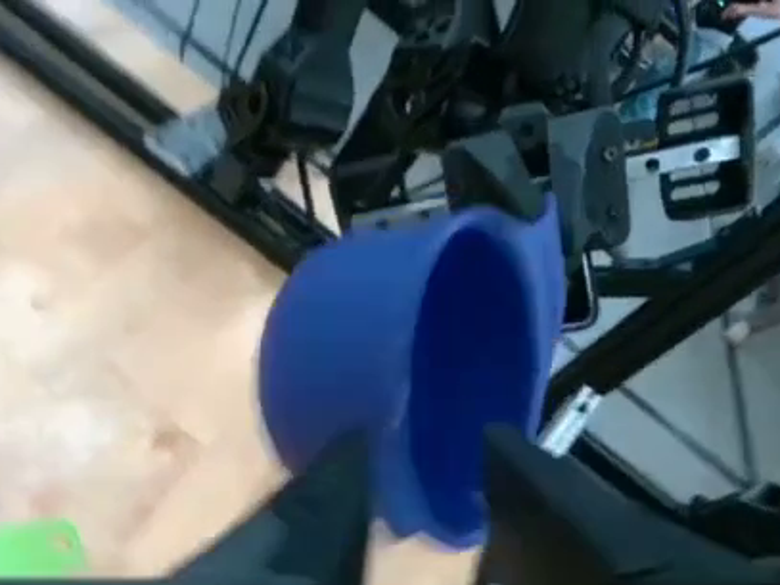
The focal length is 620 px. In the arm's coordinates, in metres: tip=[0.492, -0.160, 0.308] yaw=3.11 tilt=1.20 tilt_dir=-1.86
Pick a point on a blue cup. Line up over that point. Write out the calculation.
Blue cup: at (388, 288)
Spot straight below the gripper: below the image
Gap right in the image ≈ -0.009 m
Gap up in the image ≈ 0.040 m
Image right, in the arm's axes = (cos(yaw), sin(yaw)) = (cos(3.11), sin(3.11)) = (-1.000, 0.032)
Image up, in the arm's axes = (-sin(yaw), cos(yaw)) = (-0.032, -1.000)
Move = gap right × image right + gap up × image up = -0.009 × (-1.000, 0.032) + 0.040 × (-0.032, -1.000) = (0.008, -0.040) m
New position = tip + move = (0.492, -0.160) + (0.008, -0.040) = (0.500, -0.200) m
Distance to move = √(0.008² + (-0.040)²) = 0.041 m
Lined up before the move (within 0.02 m)? 0.041 ≥ 0.02, so no
